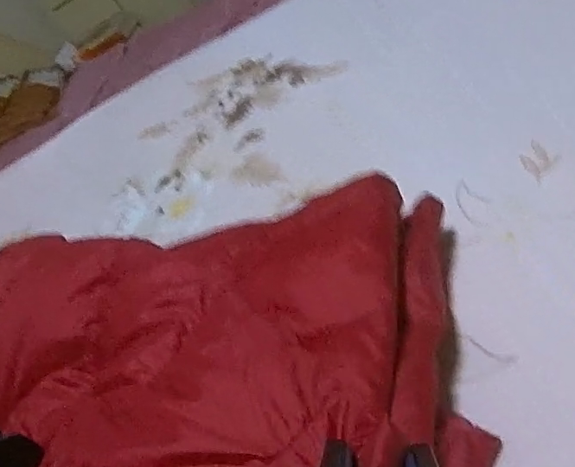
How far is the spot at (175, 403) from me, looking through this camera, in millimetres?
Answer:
163
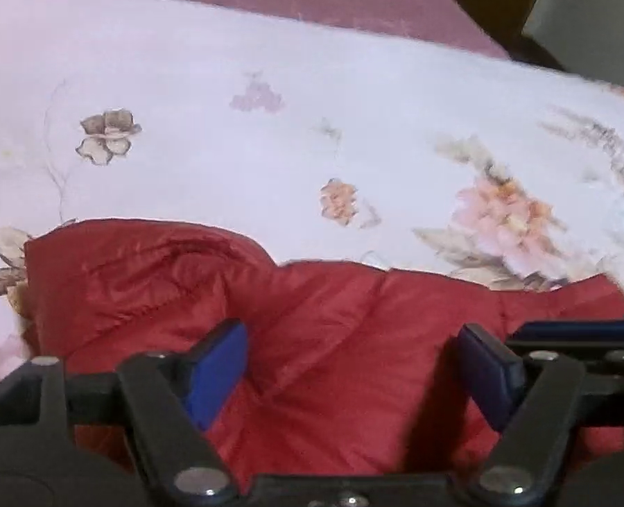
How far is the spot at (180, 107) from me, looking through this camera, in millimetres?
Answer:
313
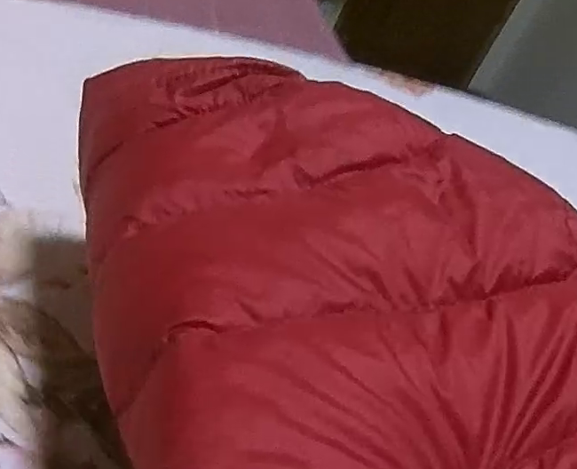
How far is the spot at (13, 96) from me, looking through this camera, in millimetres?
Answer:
373
